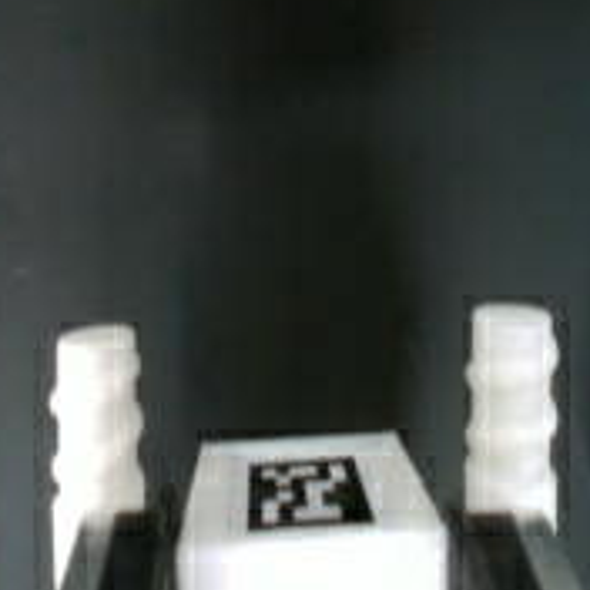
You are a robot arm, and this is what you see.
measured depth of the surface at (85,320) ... 5.1 inches
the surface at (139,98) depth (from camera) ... 4.8 inches
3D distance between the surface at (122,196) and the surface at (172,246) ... 0.5 inches
